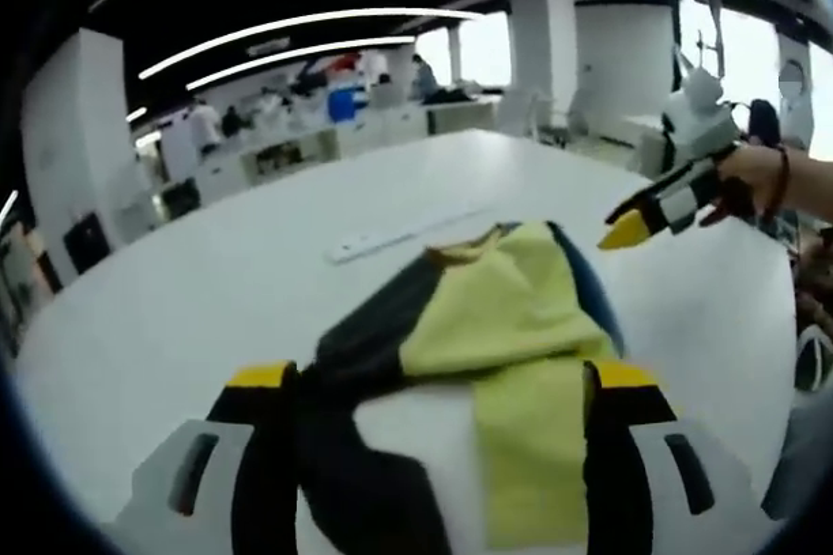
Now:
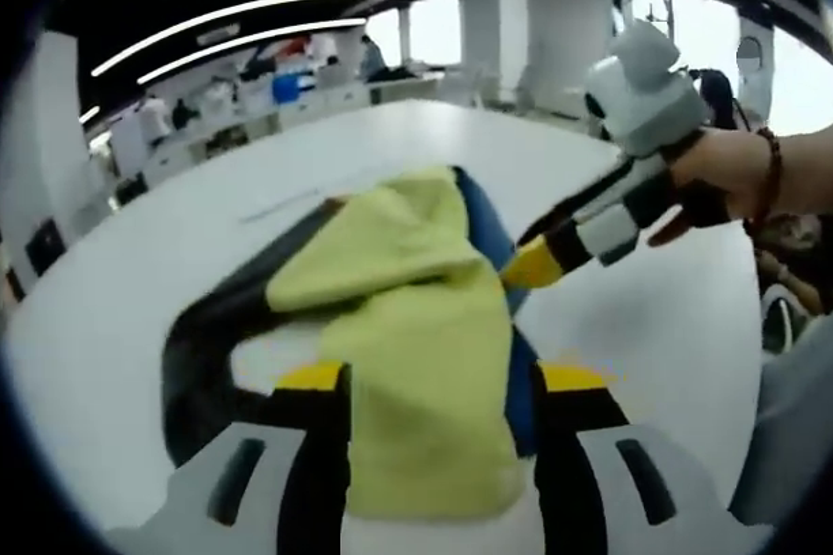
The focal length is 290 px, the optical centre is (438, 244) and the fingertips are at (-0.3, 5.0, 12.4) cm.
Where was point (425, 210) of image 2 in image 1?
[538, 275]
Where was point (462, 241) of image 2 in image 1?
[581, 313]
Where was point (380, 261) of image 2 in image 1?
[517, 333]
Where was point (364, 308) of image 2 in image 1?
[504, 377]
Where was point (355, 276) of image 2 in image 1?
[496, 348]
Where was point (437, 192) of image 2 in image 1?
[548, 257]
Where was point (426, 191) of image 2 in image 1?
[539, 256]
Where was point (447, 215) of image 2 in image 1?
[558, 281]
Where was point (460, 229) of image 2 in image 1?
[571, 296]
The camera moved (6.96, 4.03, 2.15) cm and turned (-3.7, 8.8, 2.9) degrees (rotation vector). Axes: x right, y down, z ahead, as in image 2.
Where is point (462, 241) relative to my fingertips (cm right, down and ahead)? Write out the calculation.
In image 1: (581, 313)
Lens distortion: too large to triangulate
Depth by eye ≈ 20.4 cm
Right of the camera = (x − centre x) × depth / focal length = (462 − 438) × 20.4 / 290 = 1.7 cm
Down from the camera = (y − centre y) × depth / focal length = (241 − 244) × 20.4 / 290 = -0.2 cm
From the fingertips = (right, down, depth) − fingertips = (1.7, -0.2, 20.4) − (-0.3, 5.0, 12.4) = (2.0, -5.2, 8.0) cm
Between the fingers? no
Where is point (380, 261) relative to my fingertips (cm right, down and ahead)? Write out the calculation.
In image 1: (517, 333)
Lens distortion: small
Corrected for the turn = (517, 333) rotated by (3.7, -8.8, -2.9) degrees = (474, 308)
Disparity in x = 474 − 380 = 94 px
Pixels from centre = 474 − 438 = 36 px
Depth = (focal length × move right − pixels from centre × move ahead) / disparity = (290 × 6.96 − 36 × 2.15) / 94 = (2018.4 − 77.4) / 94 = 1941 / 94 = 20.6 cm
Right of the camera = (x − centre x) × depth / focal length = (380 − 438) × 20.6 / 290 = -4.1 cm
Down from the camera = (y − centre y) × depth / focal length = (261 − 244) × 20.6 / 290 = 1.2 cm
From the fingertips = (right, down, depth) − fingertips = (-4.1, 1.2, 20.6) − (-0.3, 5.0, 12.4) = (-3.8, -3.8, 8.2) cm
Between the fingers? no
